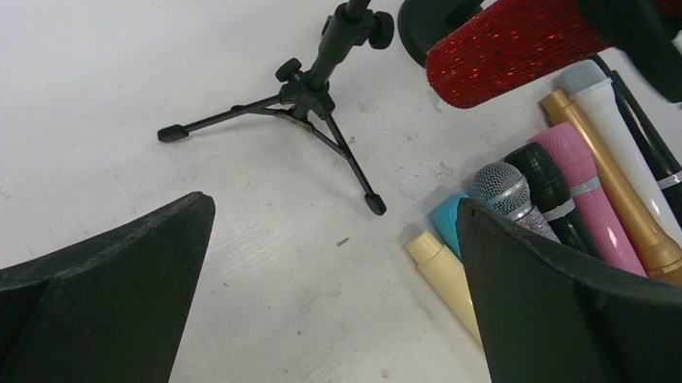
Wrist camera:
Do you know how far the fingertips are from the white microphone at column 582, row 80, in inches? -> Estimated at 16 in.
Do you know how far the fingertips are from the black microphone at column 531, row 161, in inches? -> Estimated at 12 in.
